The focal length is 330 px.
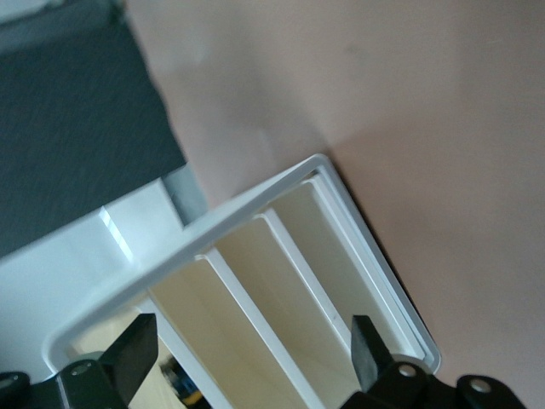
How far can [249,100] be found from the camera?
0.42 meters

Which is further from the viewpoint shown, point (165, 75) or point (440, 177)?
point (165, 75)

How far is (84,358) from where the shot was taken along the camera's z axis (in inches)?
4.28

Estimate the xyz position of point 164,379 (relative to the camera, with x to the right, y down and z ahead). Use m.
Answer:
(-0.103, 0.159, 0.304)

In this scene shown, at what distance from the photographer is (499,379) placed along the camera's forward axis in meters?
0.33

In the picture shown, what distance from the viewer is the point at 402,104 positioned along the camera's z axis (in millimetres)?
254

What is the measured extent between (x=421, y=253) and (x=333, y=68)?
0.19 m

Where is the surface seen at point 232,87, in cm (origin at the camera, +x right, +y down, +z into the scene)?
(-5.5, -15.8, 43.2)

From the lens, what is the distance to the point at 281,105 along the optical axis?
0.37 metres

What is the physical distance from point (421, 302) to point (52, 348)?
34.4cm

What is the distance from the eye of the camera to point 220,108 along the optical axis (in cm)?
48.7

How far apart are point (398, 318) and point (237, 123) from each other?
0.33 metres

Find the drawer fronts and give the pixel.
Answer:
(281, 290)

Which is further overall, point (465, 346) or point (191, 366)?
point (465, 346)

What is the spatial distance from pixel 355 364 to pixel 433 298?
0.780 ft

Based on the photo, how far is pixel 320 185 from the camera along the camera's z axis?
0.35m

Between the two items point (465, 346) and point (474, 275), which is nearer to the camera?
point (474, 275)

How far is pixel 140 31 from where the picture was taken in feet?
1.86
